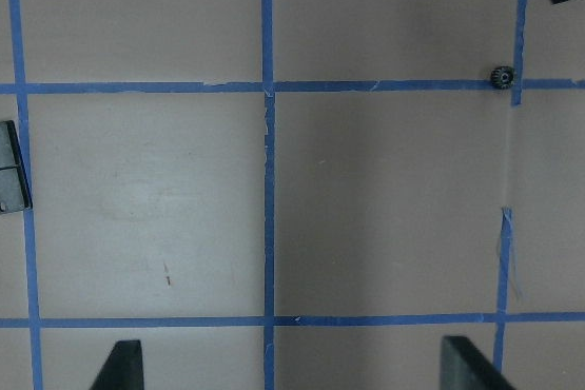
Seen from the wrist camera, the small black bearing gear at (502, 78) is offset from the fingertips by 8.9 inches right.
Looking through the wrist camera, the vertical separation between the gripper's forward line and the small black bearing gear at (502, 78) is 4.4 inches up.
From where the picture was taken, the small black bearing gear at (502, 78) is about 18.5 inches away.
